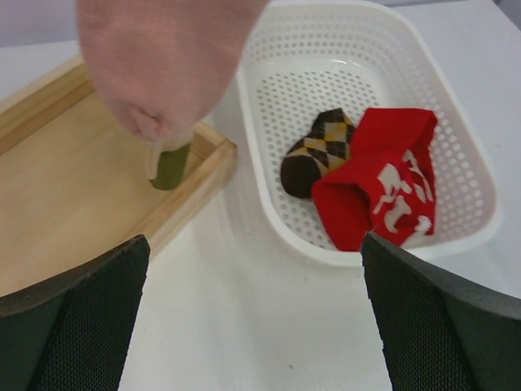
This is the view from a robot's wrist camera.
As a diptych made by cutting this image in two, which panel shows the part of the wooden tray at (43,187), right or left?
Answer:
left
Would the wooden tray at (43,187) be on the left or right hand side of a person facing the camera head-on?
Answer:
right
